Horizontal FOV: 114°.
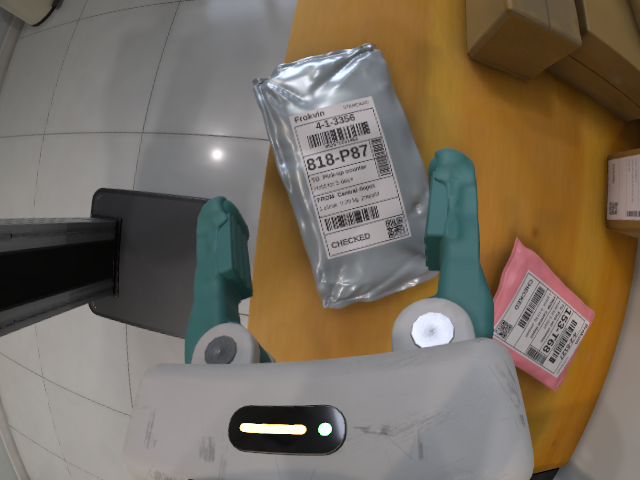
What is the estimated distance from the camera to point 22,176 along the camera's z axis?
1.055 meters

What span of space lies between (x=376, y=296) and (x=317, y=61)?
22.3 centimetres

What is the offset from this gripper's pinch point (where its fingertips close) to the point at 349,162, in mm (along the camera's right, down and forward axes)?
(21, -49, 149)

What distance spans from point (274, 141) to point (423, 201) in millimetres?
143

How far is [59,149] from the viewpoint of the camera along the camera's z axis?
3.433 feet

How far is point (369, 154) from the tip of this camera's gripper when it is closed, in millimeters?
164

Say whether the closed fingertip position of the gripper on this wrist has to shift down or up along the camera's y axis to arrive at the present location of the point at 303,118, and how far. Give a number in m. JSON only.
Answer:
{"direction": "up", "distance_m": 0.089}

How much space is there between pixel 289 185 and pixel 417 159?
11.6cm

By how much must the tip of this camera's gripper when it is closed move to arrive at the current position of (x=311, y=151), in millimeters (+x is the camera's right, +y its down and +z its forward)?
(-12, -59, 151)

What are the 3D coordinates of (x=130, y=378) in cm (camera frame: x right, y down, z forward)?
(-79.4, 58.1, 110.6)

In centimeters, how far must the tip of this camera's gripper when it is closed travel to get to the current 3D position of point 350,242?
15.8

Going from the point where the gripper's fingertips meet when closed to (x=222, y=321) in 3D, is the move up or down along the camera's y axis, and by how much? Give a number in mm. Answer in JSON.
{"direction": "down", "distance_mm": 40}

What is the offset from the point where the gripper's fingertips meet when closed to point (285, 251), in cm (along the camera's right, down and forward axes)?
(-3.8, 2.9, 18.9)

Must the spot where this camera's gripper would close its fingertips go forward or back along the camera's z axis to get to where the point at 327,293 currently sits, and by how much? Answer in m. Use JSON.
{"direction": "forward", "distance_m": 0.162}

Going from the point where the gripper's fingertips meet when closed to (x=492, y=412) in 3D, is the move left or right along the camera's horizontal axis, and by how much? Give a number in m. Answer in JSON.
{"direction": "right", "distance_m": 0.019}

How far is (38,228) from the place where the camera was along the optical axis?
495 millimetres

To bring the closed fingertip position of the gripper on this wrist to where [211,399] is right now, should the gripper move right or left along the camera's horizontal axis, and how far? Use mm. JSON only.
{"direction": "left", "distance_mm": 23}

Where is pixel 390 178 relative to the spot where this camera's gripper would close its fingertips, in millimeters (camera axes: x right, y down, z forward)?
(57, -35, 150)

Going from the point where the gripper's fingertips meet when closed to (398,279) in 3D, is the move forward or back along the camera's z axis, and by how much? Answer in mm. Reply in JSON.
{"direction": "forward", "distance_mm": 161}

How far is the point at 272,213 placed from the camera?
1.011ft
